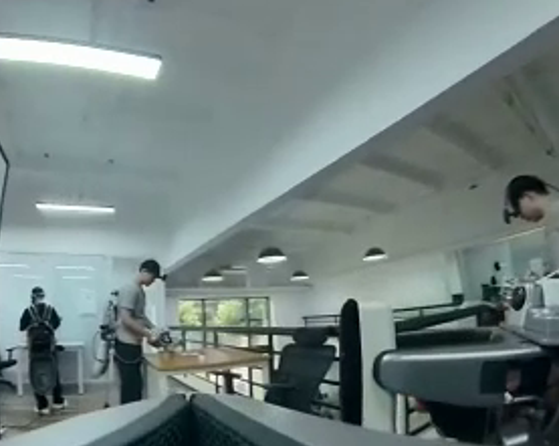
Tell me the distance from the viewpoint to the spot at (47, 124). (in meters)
Approximately 3.18 m.
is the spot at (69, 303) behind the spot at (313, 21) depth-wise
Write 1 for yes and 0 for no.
1
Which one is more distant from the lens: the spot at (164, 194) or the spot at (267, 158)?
I think the spot at (164, 194).
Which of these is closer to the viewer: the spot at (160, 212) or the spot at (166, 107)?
It looks like the spot at (166, 107) is nearer.
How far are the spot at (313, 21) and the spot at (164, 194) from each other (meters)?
About 4.43 m.
